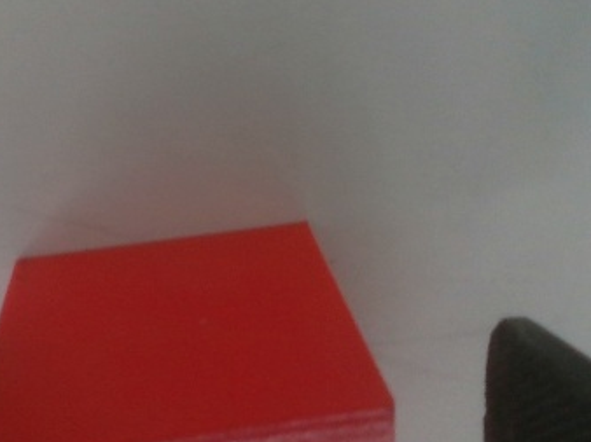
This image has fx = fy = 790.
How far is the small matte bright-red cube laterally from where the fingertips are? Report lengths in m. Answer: Left: 0.01 m.
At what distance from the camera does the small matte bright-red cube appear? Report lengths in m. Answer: 0.10 m.
